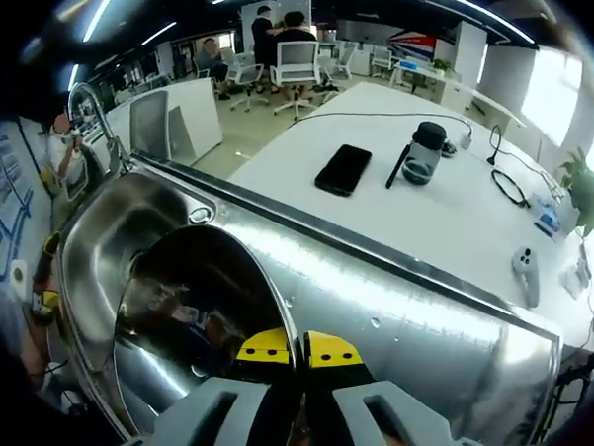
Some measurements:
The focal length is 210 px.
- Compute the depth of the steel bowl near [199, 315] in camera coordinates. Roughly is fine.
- 15 cm
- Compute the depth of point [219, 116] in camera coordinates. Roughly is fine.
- 259 cm
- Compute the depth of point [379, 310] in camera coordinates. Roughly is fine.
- 20 cm
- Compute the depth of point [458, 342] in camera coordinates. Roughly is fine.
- 16 cm
